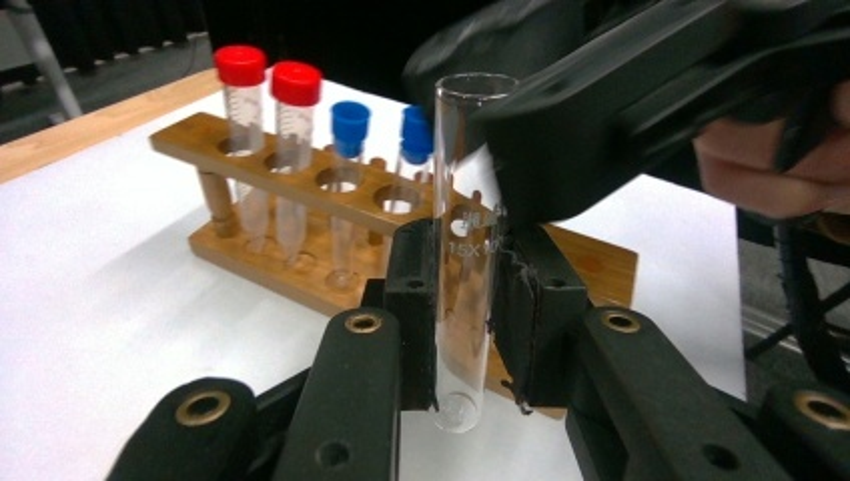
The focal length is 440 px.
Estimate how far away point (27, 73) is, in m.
1.688
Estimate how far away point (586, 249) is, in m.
0.181
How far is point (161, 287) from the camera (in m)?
0.257
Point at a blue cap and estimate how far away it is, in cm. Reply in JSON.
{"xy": [349, 113], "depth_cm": 18.0}
